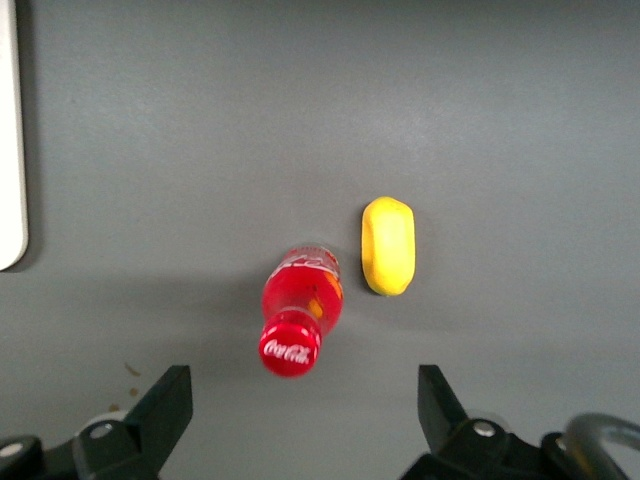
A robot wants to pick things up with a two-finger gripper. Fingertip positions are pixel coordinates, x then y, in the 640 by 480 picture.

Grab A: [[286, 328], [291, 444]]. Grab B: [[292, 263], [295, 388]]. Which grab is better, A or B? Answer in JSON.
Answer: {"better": "B", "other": "finger_hits_object"}

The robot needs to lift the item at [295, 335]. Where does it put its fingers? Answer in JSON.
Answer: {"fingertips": [[249, 304], [344, 326]]}

